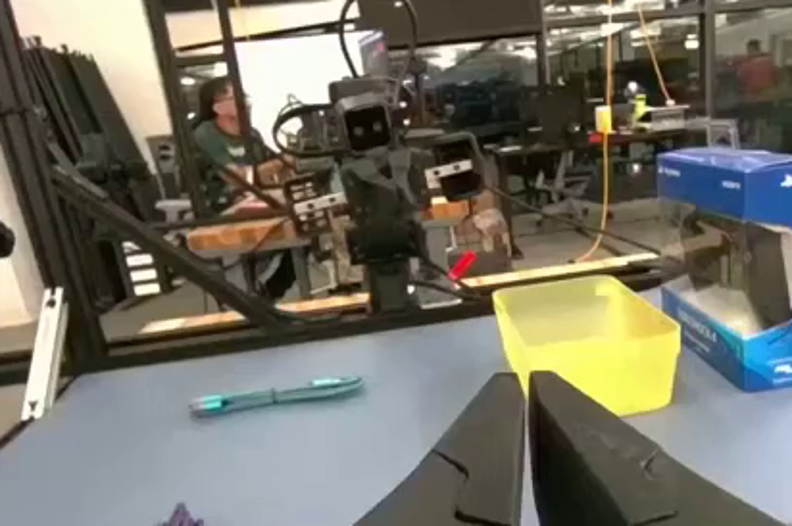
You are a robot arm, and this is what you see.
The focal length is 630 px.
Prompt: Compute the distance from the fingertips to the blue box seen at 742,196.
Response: 407 mm.

